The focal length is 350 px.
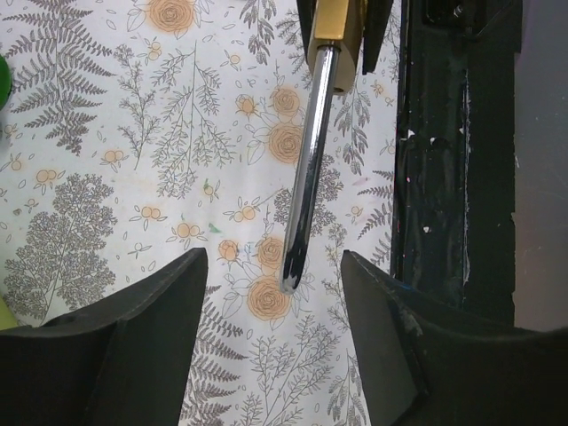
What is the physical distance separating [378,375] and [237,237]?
0.769 ft

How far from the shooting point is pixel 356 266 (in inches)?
4.85

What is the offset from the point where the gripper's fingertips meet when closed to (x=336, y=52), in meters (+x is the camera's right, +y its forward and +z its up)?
(0.019, -0.047, 0.066)

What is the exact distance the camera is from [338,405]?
312 mm

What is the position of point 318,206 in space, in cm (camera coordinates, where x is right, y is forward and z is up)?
(3.9, 33.1, 0.9)

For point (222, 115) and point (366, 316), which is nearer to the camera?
point (366, 316)

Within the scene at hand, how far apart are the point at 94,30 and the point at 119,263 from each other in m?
0.22

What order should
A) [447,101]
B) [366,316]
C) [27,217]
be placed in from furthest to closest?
[447,101] → [27,217] → [366,316]

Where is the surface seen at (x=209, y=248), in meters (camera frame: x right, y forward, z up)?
(-0.061, 0.314, -0.029)

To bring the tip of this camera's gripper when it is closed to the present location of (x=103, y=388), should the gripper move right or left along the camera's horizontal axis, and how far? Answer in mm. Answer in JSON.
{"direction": "left", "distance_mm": 30}

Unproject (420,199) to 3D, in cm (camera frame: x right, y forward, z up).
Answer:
(14.3, 34.7, 1.7)

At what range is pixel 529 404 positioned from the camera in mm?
43

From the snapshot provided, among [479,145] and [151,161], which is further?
[479,145]

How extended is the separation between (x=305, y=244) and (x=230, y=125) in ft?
0.79

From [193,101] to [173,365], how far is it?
277 mm

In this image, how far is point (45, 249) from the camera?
0.30 m

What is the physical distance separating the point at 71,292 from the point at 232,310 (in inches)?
5.48

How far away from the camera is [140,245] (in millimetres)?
307

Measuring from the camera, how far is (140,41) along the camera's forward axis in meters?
0.33

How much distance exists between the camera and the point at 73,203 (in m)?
0.30

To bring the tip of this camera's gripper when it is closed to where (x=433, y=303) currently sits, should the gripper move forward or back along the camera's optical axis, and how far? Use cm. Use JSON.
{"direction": "back", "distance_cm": 6.0}

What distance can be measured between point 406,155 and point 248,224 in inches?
6.90

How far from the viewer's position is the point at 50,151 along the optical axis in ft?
1.01

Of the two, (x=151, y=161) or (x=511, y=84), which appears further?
(x=511, y=84)

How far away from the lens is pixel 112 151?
12.35 inches

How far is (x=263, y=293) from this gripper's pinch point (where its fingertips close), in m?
0.17

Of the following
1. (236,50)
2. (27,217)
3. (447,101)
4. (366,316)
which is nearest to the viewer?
(366,316)
